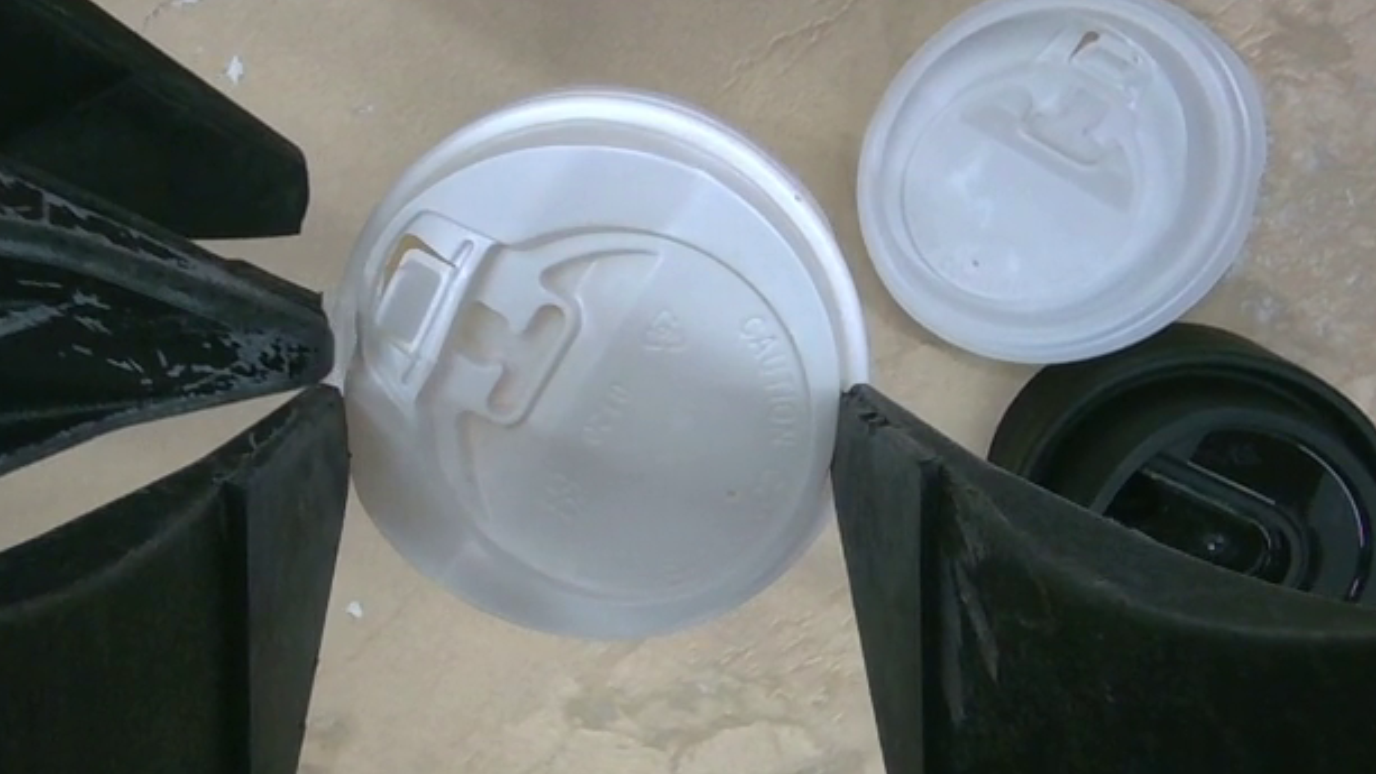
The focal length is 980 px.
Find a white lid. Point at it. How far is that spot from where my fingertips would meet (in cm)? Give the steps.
Where the fingertips would meet: pixel (591, 405), depth ≈ 15.0 cm
White lid: pixel (600, 310), depth ≈ 14.4 cm
Forward = object depth − fingertip depth = 14.4 − 15.0 = -0.6 cm
Right of the fingertips ≈ 0.1 cm
Down from the fingertips ≈ -1.4 cm
Straight-line distance = √(forward² + right² + down²) = √((-0.6)² + 0.1² + (-1.4)²) = 1.5 cm
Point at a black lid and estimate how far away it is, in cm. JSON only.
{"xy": [1181, 434], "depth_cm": 22.1}
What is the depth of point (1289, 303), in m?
0.251
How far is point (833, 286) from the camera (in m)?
0.145
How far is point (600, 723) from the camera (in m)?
0.305
